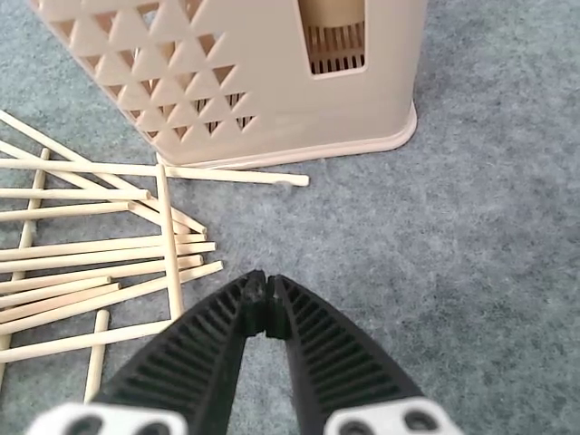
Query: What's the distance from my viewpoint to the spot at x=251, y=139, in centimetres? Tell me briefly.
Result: Looks like 20.6 centimeters.
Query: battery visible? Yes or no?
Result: no
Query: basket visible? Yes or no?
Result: yes
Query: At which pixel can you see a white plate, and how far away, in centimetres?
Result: I can't tell, because I don't see any white plate.
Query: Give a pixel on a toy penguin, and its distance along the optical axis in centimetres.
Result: I don't see the toy penguin anywhere in the frame.
